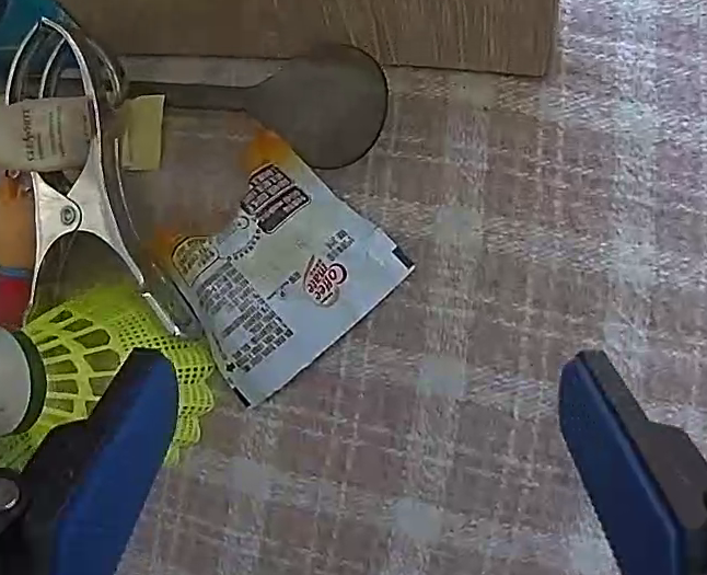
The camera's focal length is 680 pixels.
[INFO] point (244, 371) distance from viewpoint: 18.6 centimeters.
[INFO] point (343, 354)–point (472, 514) distance: 5.6 centimeters.
[INFO] distance from camera to point (534, 54): 16.8 centimeters.
[INFO] camera distance point (132, 133) minus point (472, 514): 3.0 centimeters.
[INFO] point (584, 198) camera depth: 17.3 centimeters.
